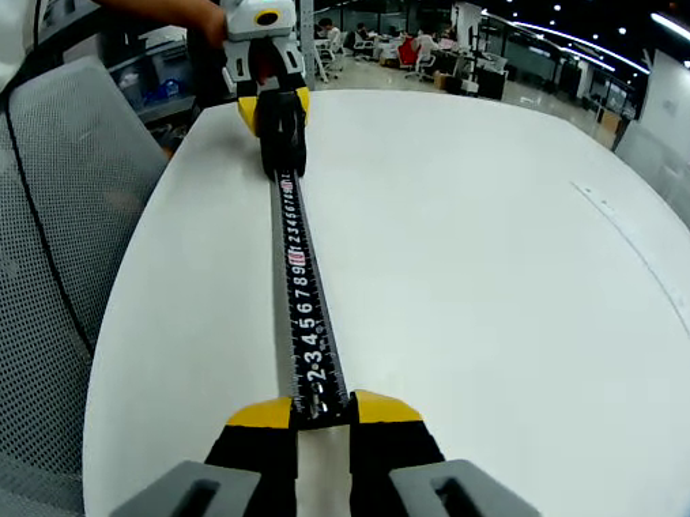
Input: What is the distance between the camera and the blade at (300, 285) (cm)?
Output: Roughly 17.2 cm.
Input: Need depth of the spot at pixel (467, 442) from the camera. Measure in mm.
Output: Somewhere near 117 mm.
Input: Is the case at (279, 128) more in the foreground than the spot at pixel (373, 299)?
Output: no
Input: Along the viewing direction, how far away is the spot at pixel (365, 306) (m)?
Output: I'd say 0.178 m.
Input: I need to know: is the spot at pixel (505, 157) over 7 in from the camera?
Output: yes
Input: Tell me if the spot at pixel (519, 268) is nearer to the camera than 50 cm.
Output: yes
